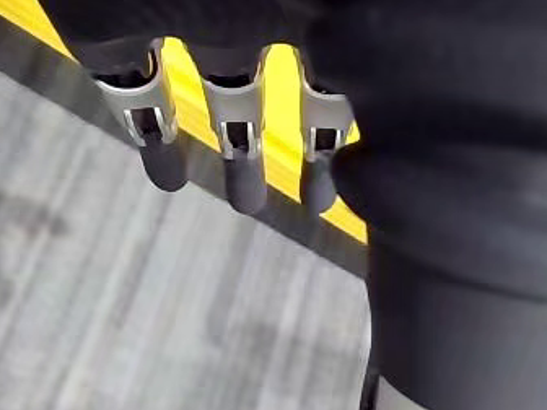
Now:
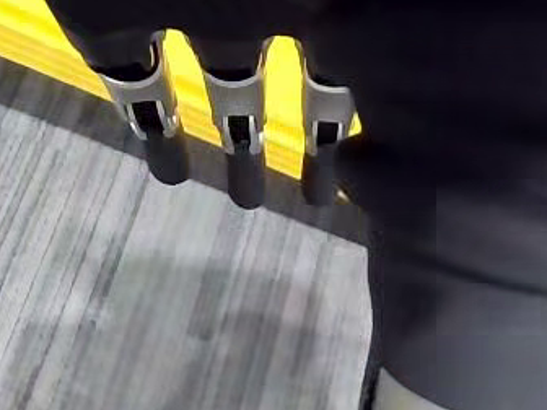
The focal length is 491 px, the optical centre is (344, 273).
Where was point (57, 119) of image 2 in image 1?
[90, 116]
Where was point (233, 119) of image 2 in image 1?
on the gripper
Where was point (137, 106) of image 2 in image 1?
on the gripper
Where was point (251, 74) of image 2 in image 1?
on the gripper
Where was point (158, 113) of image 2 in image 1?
on the gripper
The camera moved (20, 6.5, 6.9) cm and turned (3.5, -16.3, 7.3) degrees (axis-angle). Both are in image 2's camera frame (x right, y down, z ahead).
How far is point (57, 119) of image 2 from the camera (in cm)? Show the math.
In image 1: (90, 116)
Lens distortion: small
Without the rotation = (90, 116) rotated by (-3.5, 16.3, -7.3) degrees = (237, 183)
Shift in x = 237 − 57 = 180 px
Pixels from centre = 237 − 344 = -107 px
Depth = (focal length × move right − pixels from centre × move ahead) ÷ shift = (491 × 20 − (-107) × 6.9) ÷ 180 = (9820 − (-738.3)) ÷ 180 = 10558.3 ÷ 180 = 58.7 cm
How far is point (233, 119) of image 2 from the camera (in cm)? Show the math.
In image 1: it moves with the camera, so can't triangulate
Depth by eye ≈ 15.9 cm
